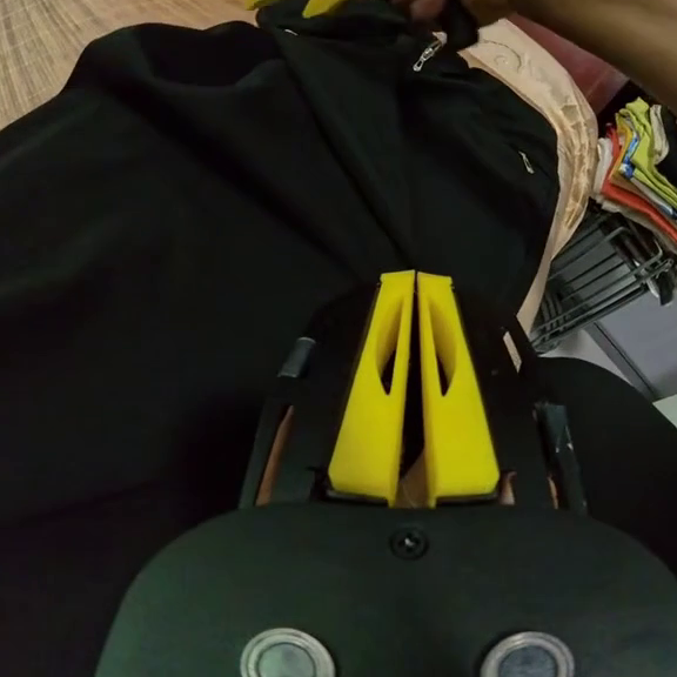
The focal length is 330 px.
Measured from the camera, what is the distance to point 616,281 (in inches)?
35.03

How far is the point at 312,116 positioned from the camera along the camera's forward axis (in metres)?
0.238

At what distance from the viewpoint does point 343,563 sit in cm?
5.0

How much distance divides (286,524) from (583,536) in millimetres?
53

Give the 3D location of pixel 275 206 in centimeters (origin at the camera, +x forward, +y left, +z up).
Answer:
(22.1, 4.7, 9.1)

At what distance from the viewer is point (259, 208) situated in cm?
22.6

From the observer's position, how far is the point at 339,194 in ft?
0.757

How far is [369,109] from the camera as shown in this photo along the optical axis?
23.3 centimetres

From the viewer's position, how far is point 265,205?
0.225m

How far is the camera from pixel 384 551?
51 millimetres

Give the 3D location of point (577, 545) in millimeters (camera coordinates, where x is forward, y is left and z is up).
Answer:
(43, -39, -39)

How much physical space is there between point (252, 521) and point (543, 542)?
0.051m

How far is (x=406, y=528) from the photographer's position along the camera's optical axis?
0.053 m

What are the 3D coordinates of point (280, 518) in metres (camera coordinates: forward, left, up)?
(0.057, 0.012, -0.033)
